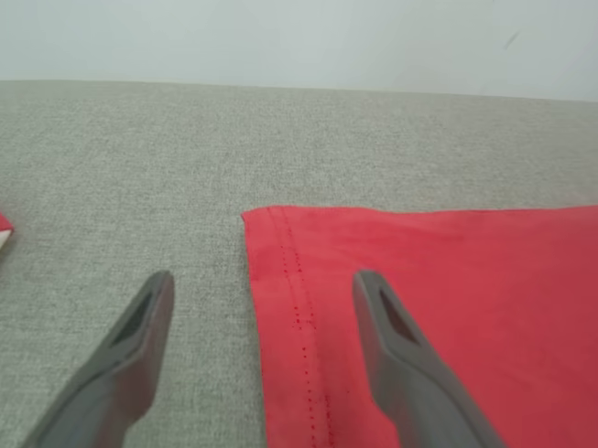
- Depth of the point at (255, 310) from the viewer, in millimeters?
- 149 mm or so.
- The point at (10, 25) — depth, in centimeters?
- Roughly 44.3 cm.
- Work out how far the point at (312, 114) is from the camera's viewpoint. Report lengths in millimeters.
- I'd estimate 286 mm.
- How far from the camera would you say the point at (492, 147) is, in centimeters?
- Roughly 26.4 cm.
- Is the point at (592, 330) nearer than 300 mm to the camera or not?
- Yes
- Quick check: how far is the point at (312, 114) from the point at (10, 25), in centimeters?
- Around 36.6 cm, point to point.
